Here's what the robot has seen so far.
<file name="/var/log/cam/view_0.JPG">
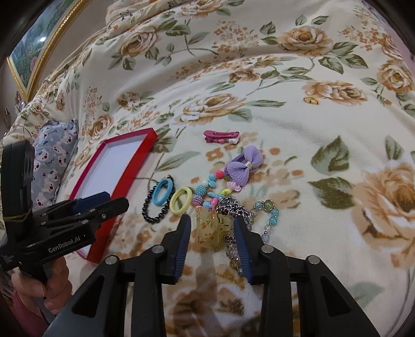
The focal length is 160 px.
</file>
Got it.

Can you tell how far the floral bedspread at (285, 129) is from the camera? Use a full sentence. Looking through the camera, the floral bedspread at (285, 129) is about 7.9 in away.
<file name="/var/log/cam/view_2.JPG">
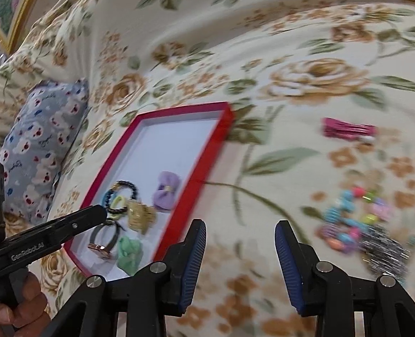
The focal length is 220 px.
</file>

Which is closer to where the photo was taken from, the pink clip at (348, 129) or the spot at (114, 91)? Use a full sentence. Between the spot at (114, 91) and the pink clip at (348, 129), the nearer to the camera turns out to be the pink clip at (348, 129).
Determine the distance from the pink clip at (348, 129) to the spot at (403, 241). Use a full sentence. The spot at (403, 241) lies at a distance from the pink clip at (348, 129) of about 4.9 in.
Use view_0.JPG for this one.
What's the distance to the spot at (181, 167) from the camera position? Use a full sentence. Looking through the camera, the spot at (181, 167) is about 9.5 in away.
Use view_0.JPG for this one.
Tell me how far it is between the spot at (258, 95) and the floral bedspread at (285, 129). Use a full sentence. The vector from the spot at (258, 95) to the floral bedspread at (285, 129) has a length of 5.1 in.
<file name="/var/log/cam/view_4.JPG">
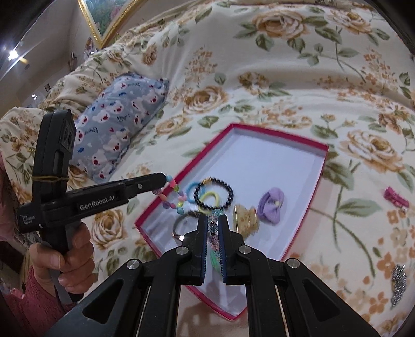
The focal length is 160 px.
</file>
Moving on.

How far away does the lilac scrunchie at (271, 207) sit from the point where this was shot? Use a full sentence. The lilac scrunchie at (271, 207) appears at a camera distance of 7.7 in.
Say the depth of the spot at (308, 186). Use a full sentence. The distance between the lens and the spot at (308, 186) is 8.2 in.
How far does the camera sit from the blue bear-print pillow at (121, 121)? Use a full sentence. Along the camera's viewing axis, the blue bear-print pillow at (121, 121) is 20.9 in out.
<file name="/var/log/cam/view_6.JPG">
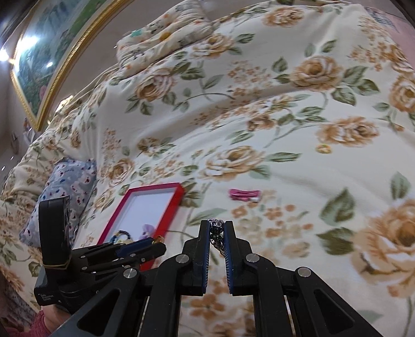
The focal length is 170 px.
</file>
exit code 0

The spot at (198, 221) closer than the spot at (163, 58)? yes
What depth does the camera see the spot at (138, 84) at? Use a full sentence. Seen from the camera, the spot at (138, 84) lies at a depth of 22.9 in.
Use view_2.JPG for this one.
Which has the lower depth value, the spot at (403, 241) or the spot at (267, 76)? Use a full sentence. The nearer to the camera, of the spot at (403, 241) and the spot at (267, 76), is the spot at (403, 241).
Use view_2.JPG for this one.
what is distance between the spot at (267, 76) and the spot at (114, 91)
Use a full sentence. In the real scene, the spot at (267, 76) and the spot at (114, 91) are separated by 20.0 in, point to point.
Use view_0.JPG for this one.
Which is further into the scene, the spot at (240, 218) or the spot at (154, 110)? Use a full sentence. Between the spot at (240, 218) and the spot at (154, 110), the greater distance from the camera belongs to the spot at (154, 110).
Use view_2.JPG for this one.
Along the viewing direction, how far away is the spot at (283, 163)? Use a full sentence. The distance from the camera to the spot at (283, 163) is 8.6 in.
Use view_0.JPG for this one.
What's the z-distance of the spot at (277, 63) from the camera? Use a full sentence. The distance from the camera to the spot at (277, 63) is 13.4 in.
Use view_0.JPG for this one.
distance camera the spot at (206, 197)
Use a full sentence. The photo places the spot at (206, 197) at a depth of 7.6 in.
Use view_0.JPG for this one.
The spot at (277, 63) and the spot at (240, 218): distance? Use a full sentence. Taking depth into account, the spot at (277, 63) and the spot at (240, 218) are 17.8 in apart.
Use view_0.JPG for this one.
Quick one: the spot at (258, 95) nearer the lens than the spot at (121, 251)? no
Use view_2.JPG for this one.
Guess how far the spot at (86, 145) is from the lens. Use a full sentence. Along the camera's viewing axis, the spot at (86, 145) is 25.3 in out.
